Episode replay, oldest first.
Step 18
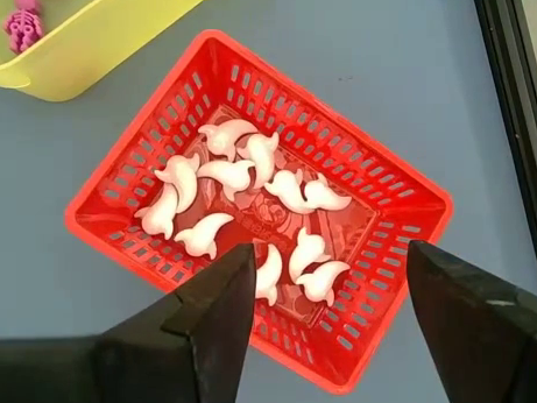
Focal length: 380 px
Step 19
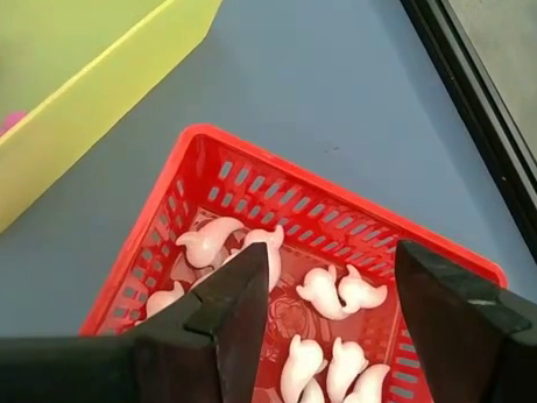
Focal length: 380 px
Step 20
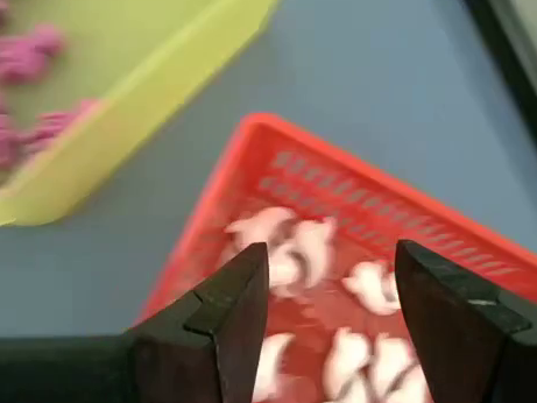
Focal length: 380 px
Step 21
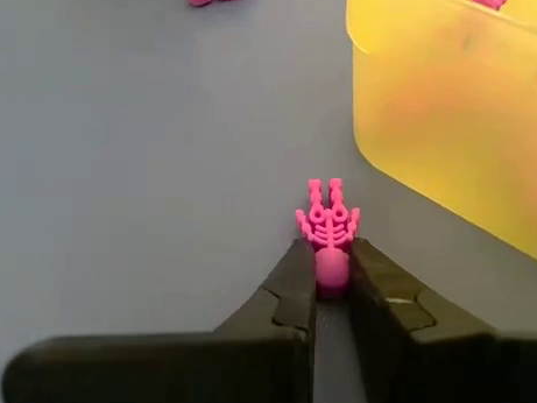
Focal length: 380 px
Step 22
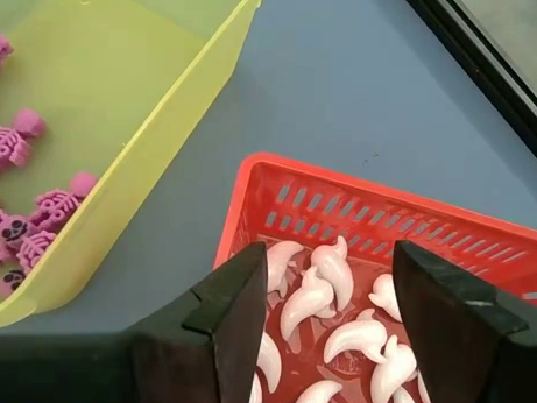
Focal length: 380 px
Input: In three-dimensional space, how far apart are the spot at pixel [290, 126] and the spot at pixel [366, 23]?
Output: ~104 mm
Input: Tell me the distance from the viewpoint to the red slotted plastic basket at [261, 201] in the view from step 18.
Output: ~230 mm
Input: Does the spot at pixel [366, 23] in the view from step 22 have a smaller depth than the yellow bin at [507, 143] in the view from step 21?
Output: no
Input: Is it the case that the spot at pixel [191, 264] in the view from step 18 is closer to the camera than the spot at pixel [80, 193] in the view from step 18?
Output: no
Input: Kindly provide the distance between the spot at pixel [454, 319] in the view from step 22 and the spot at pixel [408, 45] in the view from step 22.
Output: ~236 mm
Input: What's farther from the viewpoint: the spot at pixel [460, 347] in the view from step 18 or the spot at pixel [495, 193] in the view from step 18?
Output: the spot at pixel [495, 193] in the view from step 18
